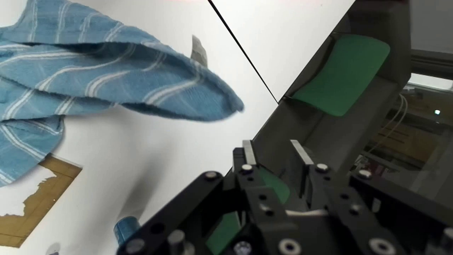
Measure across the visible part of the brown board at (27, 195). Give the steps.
Physical size ≈ 9.2 cm
Opposite edges: (13, 184), (48, 212)
Apparent size = sqrt((48 - 13)^2 + (212 - 184)^2) = 45 px
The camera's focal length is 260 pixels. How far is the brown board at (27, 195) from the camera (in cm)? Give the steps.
Distance from the camera = focal length * physical size / apparent size = 260 * 9.2 / 45 = 53.2 cm
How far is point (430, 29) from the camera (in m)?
2.098
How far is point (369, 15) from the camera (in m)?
1.314
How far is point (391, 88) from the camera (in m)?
1.872
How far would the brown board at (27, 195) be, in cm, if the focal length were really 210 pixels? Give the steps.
Distance from the camera = focal length * physical size / apparent size = 210 * 9.2 / 45 = 42.9 cm
